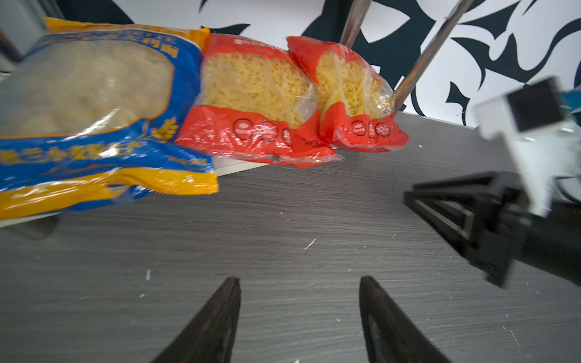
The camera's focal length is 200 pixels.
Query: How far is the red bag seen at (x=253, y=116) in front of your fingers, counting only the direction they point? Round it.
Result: 6 in more.
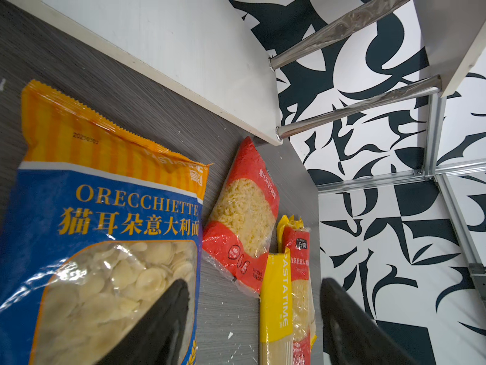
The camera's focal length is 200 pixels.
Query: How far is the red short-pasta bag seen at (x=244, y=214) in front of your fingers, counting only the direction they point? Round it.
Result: 8 in more.
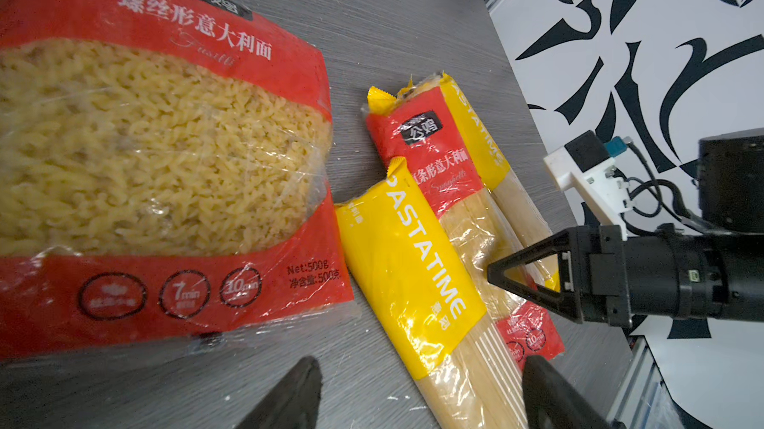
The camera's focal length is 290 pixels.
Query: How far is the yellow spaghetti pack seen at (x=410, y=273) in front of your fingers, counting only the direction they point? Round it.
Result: 5 in more.
